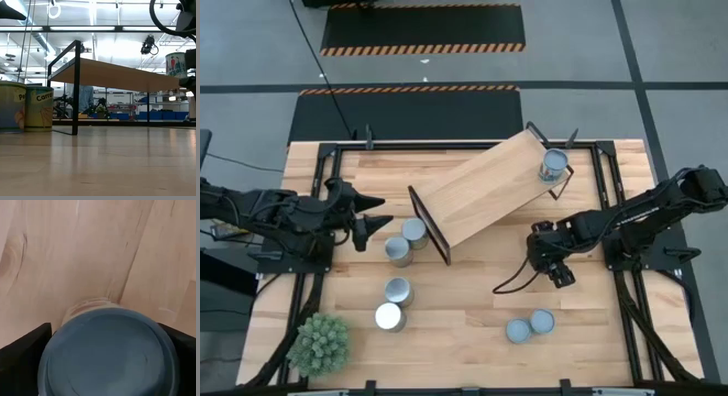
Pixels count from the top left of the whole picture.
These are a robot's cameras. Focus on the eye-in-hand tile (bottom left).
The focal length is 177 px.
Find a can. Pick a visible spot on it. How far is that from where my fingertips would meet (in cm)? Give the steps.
Where the fingertips would meet: pixel (104, 328), depth ≈ 10.9 cm
Can: pixel (108, 347), depth ≈ 8.1 cm
Forward = object depth - fingertip depth = 8.1 - 10.9 = -2.8 cm
Right of the fingertips ≈ -0.1 cm
Down from the fingertips ≈ 0.4 cm
Total distance = √(forward² + right² + down²) = √((-2.8)² + (-0.1)² + 0.4²) = 2.8 cm
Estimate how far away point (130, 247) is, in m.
0.128
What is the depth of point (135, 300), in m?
0.132
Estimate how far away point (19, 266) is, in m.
0.126
